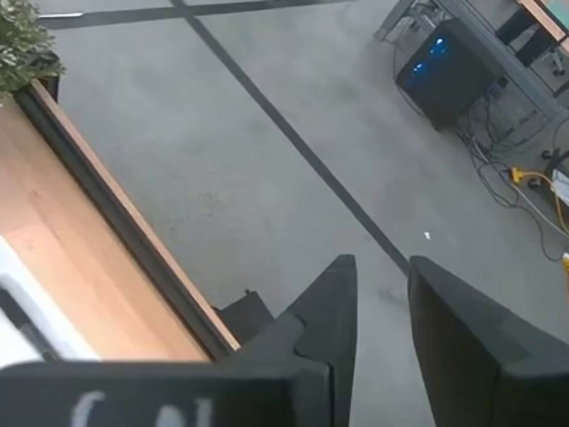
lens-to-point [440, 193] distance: 232cm
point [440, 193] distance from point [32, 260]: 219cm
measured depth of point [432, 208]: 223cm
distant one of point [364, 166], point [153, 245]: point [364, 166]
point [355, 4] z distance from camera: 305cm
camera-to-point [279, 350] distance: 6cm
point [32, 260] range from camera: 46cm
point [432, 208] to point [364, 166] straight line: 45cm
